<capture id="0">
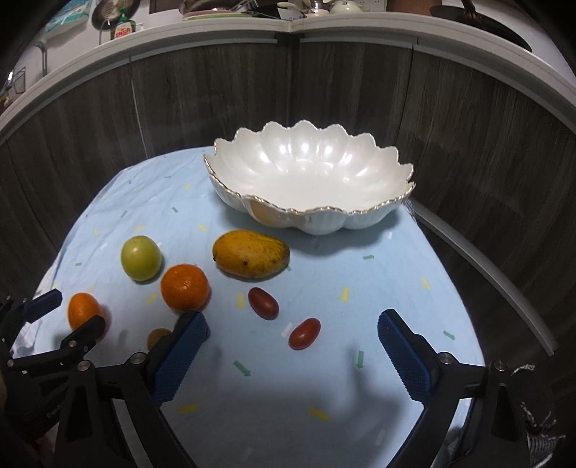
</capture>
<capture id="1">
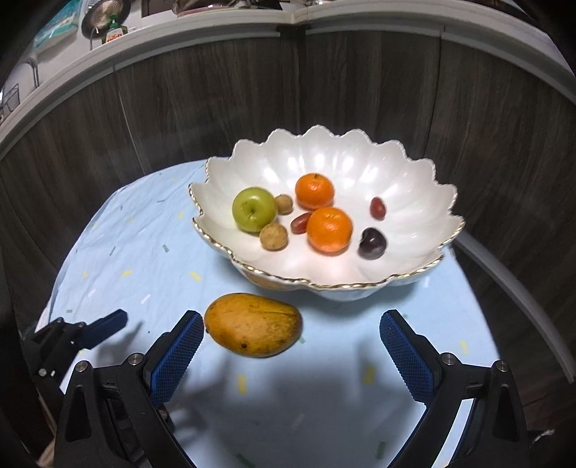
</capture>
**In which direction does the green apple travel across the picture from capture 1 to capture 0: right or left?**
left

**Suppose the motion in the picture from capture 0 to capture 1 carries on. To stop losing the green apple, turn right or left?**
right

